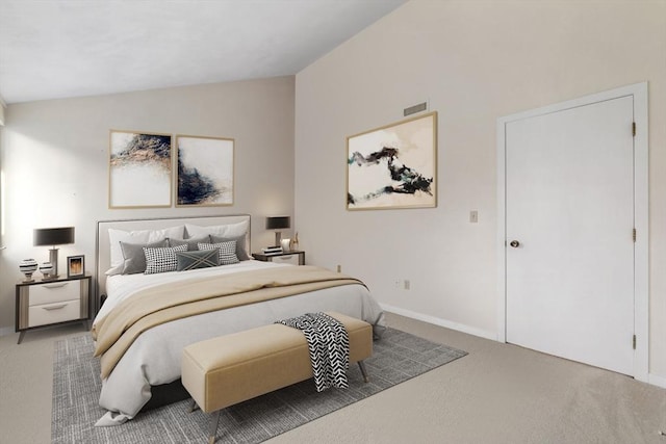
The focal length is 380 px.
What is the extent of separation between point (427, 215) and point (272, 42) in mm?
2735

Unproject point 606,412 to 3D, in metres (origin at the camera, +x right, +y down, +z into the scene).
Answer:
(1.62, 1.13, 2.22)

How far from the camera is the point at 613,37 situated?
276 centimetres

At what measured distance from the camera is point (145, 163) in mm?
4816

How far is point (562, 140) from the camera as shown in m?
3.07

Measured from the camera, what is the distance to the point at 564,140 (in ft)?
10.0

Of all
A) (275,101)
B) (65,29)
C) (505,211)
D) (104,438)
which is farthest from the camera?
(275,101)

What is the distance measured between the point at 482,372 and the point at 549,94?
91.6 inches

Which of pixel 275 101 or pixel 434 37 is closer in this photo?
pixel 434 37

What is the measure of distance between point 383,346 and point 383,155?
237 centimetres

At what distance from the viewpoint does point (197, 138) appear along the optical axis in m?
5.19

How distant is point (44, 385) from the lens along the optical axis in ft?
8.74

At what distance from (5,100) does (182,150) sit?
183cm

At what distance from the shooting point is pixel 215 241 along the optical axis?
4.65 meters

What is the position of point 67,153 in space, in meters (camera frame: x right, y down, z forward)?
(-3.03, -0.78, 4.29)

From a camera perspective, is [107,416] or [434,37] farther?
[434,37]

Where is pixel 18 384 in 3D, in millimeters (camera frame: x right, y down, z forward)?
(-2246, 1158, 2680)

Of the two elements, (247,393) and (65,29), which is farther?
(65,29)

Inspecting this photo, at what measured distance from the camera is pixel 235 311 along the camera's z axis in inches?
104

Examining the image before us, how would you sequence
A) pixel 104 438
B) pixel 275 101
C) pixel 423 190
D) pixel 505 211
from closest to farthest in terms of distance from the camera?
pixel 104 438 → pixel 505 211 → pixel 423 190 → pixel 275 101

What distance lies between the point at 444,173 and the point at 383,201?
37.8 inches

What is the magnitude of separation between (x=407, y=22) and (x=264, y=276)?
330 cm

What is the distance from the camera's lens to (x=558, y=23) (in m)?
3.05
